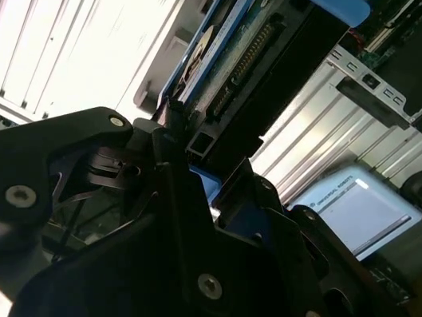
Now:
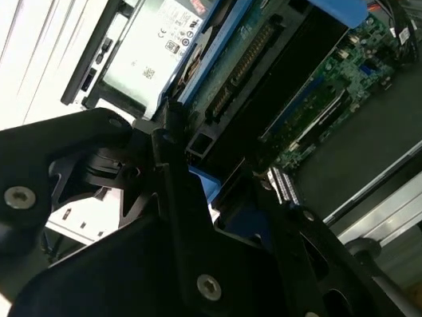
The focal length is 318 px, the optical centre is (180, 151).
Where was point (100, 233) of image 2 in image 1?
hidden
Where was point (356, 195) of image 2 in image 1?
out of view
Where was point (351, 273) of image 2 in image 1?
on the gripper
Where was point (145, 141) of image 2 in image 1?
on the gripper
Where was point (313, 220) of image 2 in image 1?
on the gripper
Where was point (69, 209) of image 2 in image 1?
hidden
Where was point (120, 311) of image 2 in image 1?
on the gripper
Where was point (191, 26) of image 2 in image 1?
out of view
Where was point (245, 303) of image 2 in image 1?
on the gripper
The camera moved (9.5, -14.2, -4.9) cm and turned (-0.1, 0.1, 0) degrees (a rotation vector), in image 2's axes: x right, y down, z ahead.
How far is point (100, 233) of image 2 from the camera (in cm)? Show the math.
Match in image 1: hidden, so can't triangulate
Depth ≈ 66.2 cm
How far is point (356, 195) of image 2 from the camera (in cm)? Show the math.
Match in image 1: out of view, so can't triangulate
Depth ≈ 36.4 cm
